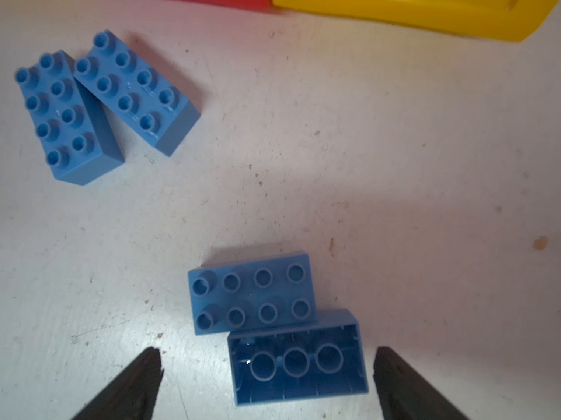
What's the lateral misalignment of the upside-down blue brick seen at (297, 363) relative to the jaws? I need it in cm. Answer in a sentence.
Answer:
Lining my fingers up with the upside-down blue brick seen at (297, 363) takes a sideways move of 1.4 cm right.
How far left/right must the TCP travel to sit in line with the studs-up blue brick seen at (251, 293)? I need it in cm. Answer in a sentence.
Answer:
The sideways correction needed to align the end effector with the studs-up blue brick seen at (251, 293) is 0.9 cm left.
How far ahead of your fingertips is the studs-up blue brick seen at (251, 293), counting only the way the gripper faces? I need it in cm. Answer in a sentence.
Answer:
Along the gripper's pointing direction, the studs-up blue brick seen at (251, 293) lies ahead of the fingertips by 3.6 cm.
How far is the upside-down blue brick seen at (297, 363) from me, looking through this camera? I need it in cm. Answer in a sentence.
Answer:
The range from the camera to the upside-down blue brick seen at (297, 363) is 12.3 cm.
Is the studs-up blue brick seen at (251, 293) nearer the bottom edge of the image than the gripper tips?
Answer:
No.
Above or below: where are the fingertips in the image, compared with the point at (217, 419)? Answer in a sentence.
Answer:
The fingertips appear above the point at (217, 419) in the image.
